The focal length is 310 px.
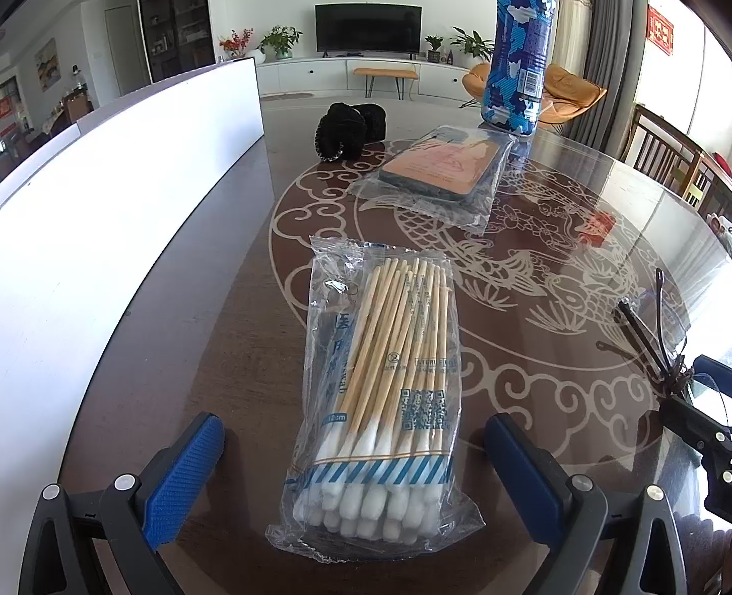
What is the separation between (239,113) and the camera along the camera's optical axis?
251mm

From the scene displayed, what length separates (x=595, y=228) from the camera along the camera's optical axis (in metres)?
0.223

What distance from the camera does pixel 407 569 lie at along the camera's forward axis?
0.075 m

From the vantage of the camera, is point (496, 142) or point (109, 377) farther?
point (496, 142)

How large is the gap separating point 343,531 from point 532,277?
0.168 m

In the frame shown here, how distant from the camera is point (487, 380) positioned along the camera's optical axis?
12.6cm

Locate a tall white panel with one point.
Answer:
(83,230)

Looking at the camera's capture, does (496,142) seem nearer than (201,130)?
No

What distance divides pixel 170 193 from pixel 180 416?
0.501 ft

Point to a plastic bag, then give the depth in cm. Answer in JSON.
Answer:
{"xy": [441, 169], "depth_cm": 23.1}

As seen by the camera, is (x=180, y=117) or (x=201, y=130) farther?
(x=201, y=130)

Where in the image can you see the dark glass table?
(587, 189)

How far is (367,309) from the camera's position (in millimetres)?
123

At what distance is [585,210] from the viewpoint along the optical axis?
9.55 inches

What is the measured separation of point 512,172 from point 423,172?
12.0 cm

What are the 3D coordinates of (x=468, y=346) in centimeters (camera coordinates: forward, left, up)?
(13.7, -4.8, -2.2)

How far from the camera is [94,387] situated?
11.1 cm

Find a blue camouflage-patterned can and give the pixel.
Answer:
(516,58)

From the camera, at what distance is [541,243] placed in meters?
0.196

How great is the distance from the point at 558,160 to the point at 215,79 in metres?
0.409

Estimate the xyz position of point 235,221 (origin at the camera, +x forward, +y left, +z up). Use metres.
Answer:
(0.198, 0.090, 0.055)
